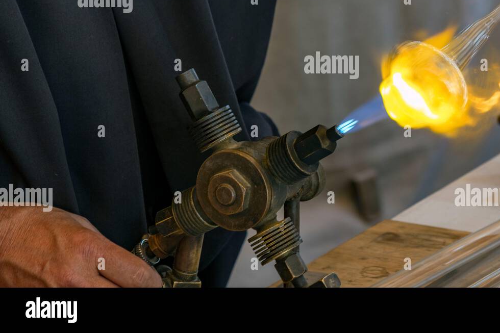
- Let's figure out how wide the brass hex nut at pixel (229,191) is. I need it in cm.
- 3.8 cm.
- width of the metal pipe at pixel (188,257)? I need it in cm.
- 2.4 cm.
- Can the hand, opened 10 cm, get around the glassblowing torch? Write 1 for yes and 0 for no.
- 0
- Set the gripper width for the torch nozzle at pixel (317,143): how wide is it? I need it in cm.
- 2.7 cm.
